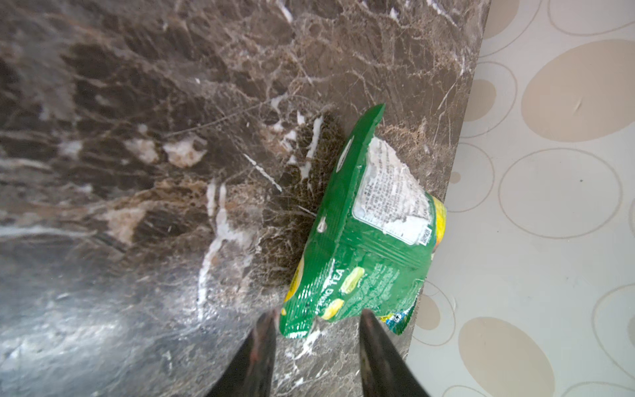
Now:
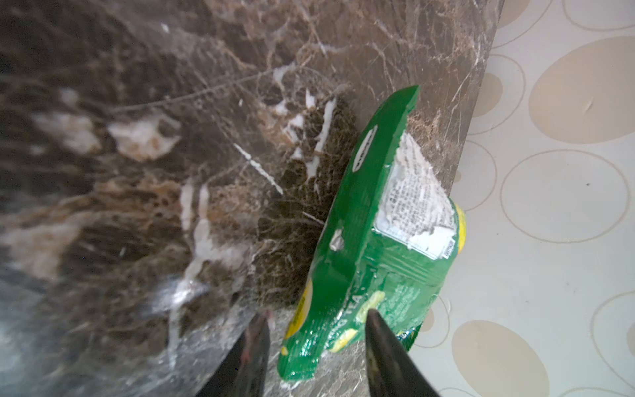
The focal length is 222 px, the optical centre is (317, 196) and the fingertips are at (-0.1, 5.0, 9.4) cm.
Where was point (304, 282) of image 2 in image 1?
[300, 260]
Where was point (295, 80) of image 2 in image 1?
[288, 105]
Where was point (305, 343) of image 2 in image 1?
[299, 305]
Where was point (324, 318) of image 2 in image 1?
[313, 285]
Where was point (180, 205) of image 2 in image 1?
[206, 198]
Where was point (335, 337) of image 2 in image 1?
[325, 304]
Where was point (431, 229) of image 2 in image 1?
[404, 218]
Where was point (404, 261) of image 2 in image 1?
[381, 244]
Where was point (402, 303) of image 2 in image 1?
[384, 281]
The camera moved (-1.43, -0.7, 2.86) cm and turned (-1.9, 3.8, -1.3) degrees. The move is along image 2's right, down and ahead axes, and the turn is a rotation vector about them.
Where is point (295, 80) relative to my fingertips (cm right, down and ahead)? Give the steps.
Match in image 1: (288, 105)
Lens distortion: small
With the camera's turn undone = (288, 105) rotated by (1.9, -3.8, 1.3) degrees = (275, 94)
Parallax in x = 275 − 295 = -20 px
Pixels from centre = 275 − 317 = -42 px
Depth = (focal length × move right − pixels from centre × move ahead) ÷ parallax = (222 × (-1.43) − (-42) × 2.86) ÷ (-20) = (-317.46 − (-120.12)) ÷ (-20) = -197.34 ÷ (-20) = 9.9 cm
Right of the camera ≈ -1.0 cm
Down from the camera ≈ -4.8 cm
From the fingertips = (right, down, depth) − fingertips = (-1.0, -4.8, 9.9) − (-0.1, 5.0, 9.4) = (-0.9, -9.8, 0.5) cm
Between the fingers? no
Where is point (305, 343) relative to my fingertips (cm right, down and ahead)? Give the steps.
Match in image 1: (299, 305)
Lens distortion: small
With the camera's turn undone = (299, 305) rotated by (1.9, -3.8, 1.3) degrees = (282, 296)
Parallax in y = 296 − 343 = -47 px
Pixels from centre = 296 − 196 = 100 px
Depth = (focal length × move down − pixels from centre × move ahead) ÷ parallax = (222 × (-0.7) − 100 × 2.86) ÷ (-47) = (-155.4 − 286) ÷ (-47) = -441.4 ÷ (-47) = 9.4 cm
Right of the camera ≈ -0.5 cm
Down from the camera ≈ 5.8 cm
From the fingertips = (right, down, depth) − fingertips = (-0.5, 5.8, 9.4) − (-0.1, 5.0, 9.4) = (-0.4, 0.8, 0.0) cm
Between the fingers? yes
